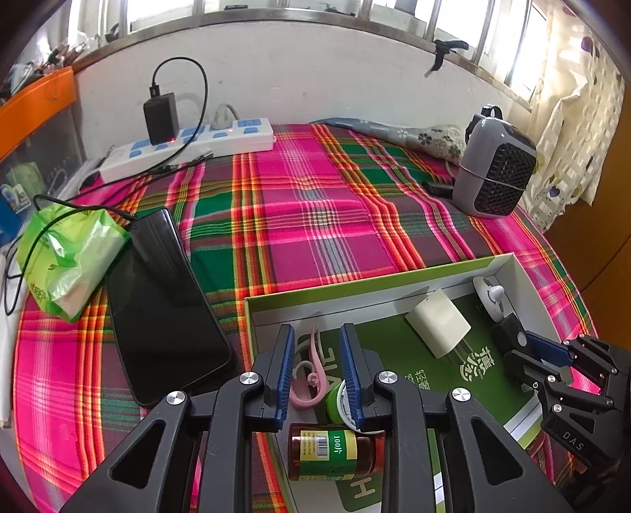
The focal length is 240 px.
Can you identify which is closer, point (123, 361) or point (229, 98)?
point (123, 361)

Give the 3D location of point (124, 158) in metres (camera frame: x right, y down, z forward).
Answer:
(-0.257, -0.149, 0.227)

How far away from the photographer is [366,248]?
0.663ft

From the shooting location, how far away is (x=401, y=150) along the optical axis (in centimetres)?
35.5

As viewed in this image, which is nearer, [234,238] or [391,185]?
[234,238]

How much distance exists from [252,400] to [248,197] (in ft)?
0.63

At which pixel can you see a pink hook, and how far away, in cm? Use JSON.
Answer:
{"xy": [311, 379], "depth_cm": 12.8}

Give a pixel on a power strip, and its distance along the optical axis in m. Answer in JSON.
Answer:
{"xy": [192, 148], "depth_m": 0.253}

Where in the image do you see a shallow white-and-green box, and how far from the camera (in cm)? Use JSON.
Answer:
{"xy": [355, 284], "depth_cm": 13.8}

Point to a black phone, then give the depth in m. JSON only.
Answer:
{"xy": [165, 308], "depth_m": 0.138}

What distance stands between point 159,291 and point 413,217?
0.783 feet

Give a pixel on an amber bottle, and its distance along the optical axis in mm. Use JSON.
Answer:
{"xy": [331, 453], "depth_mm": 82}

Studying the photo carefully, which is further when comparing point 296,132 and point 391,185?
point 296,132

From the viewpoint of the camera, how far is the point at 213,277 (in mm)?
165

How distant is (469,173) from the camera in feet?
0.72

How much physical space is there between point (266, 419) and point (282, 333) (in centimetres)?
4.9

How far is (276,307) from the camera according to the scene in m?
0.13

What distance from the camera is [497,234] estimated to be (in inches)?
9.93

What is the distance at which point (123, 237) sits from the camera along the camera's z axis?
154 mm

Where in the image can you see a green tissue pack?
(66, 252)

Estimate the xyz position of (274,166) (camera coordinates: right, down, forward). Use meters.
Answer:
(-0.047, -0.120, 0.266)

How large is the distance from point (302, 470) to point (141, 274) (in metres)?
0.17

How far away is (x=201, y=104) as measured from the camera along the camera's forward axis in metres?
0.31
